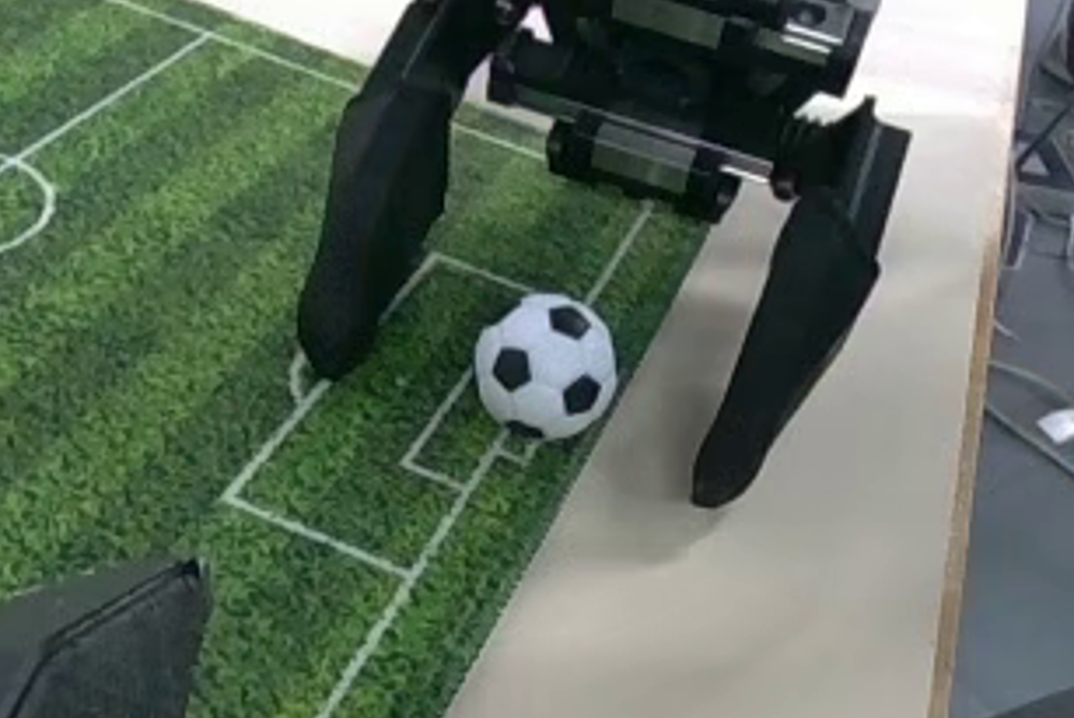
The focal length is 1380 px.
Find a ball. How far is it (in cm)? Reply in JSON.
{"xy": [547, 366], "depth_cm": 21.2}
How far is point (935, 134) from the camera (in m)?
0.344
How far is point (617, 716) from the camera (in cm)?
18.4
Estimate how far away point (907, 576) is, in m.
0.218
